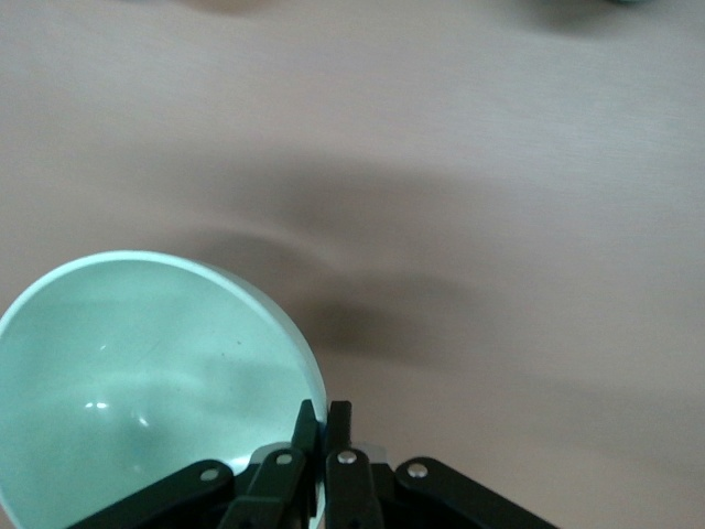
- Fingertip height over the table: 0.088 meters
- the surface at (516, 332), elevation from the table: 0.000 meters
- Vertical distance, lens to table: 0.228 meters
